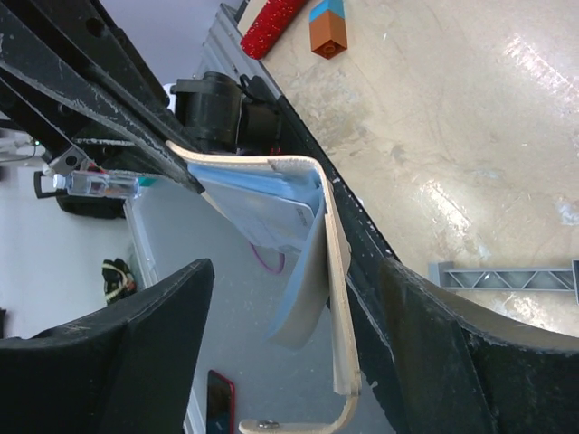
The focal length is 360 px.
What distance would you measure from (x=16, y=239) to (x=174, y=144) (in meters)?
2.80

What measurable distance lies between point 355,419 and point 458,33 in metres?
0.42

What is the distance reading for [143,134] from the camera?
0.15 meters

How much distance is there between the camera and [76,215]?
262.5cm

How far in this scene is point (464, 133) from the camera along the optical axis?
1.070 feet

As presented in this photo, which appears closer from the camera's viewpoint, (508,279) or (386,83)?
(508,279)

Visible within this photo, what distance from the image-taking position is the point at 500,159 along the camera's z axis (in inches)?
11.94

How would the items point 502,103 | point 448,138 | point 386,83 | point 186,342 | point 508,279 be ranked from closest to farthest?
1. point 186,342
2. point 508,279
3. point 502,103
4. point 448,138
5. point 386,83

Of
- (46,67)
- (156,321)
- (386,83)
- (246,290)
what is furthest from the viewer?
(246,290)

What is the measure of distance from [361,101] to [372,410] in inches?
13.57

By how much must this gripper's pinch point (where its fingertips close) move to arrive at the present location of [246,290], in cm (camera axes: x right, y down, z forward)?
(-7.6, 8.8, 40.3)

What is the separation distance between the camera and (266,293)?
51.9cm

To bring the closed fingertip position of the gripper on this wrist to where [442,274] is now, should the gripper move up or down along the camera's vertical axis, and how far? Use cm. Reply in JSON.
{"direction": "down", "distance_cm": 2.8}

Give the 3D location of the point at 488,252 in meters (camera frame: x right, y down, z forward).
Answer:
(0.168, 0.026, 0.310)

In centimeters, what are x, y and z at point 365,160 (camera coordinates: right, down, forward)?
(7.9, -7.1, 40.6)

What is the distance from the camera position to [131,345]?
77 millimetres

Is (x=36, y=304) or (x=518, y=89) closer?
(x=518, y=89)

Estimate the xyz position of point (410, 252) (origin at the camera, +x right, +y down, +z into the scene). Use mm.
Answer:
(116, 31, 363)

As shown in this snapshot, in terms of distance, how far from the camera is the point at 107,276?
241.0 centimetres

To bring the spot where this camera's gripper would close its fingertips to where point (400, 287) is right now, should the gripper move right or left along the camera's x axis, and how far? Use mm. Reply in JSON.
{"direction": "right", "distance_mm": 35}

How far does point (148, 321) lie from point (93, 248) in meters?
2.86

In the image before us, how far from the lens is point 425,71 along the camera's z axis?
0.35 m

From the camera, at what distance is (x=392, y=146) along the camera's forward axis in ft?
1.25

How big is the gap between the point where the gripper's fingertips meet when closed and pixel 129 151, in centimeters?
11.0

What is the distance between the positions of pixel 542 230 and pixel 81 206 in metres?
2.95

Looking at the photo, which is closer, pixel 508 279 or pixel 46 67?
pixel 46 67

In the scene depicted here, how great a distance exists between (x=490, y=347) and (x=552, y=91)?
300 mm
